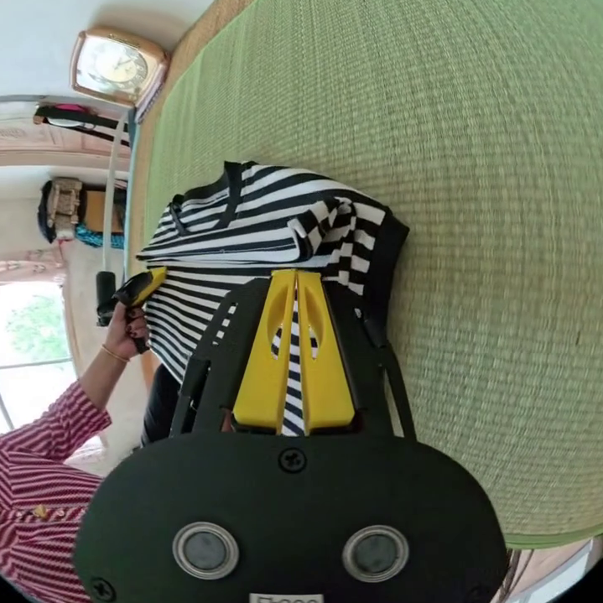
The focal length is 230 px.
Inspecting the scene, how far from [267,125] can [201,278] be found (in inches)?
11.22

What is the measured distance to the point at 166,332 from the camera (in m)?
0.54

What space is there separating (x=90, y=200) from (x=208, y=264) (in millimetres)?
2926

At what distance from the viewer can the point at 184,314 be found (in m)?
0.47

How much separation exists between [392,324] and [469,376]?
8.2 centimetres

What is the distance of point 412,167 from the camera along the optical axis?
0.560 ft

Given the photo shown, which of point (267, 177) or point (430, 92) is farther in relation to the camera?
point (267, 177)

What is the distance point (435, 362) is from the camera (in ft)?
0.59

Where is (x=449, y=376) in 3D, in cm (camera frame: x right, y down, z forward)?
(12.5, 6.5, 17.4)

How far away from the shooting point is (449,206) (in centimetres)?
15.8

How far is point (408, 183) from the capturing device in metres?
0.18

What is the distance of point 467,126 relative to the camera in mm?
131

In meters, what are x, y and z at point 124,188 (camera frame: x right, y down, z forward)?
(-2.056, -1.266, 2.039)

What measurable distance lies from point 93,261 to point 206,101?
3596 millimetres

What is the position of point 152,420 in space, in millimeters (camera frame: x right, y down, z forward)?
(-417, 349, 544)

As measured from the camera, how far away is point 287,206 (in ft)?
0.82

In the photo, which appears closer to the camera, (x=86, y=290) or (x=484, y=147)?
(x=484, y=147)

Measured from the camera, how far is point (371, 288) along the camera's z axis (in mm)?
191

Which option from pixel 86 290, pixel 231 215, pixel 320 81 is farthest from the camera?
pixel 86 290

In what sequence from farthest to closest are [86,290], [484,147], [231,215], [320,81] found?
1. [86,290]
2. [231,215]
3. [320,81]
4. [484,147]

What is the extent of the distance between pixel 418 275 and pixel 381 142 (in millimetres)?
130

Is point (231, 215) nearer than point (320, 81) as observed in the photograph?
No

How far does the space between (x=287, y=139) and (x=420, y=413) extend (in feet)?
1.13
